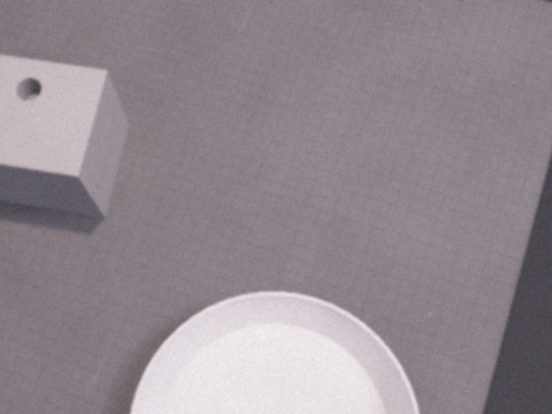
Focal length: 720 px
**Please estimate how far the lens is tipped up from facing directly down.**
21 deg

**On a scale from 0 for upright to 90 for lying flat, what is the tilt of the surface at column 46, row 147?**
90 deg

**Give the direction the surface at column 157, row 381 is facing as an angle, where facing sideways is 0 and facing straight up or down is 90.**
30 deg

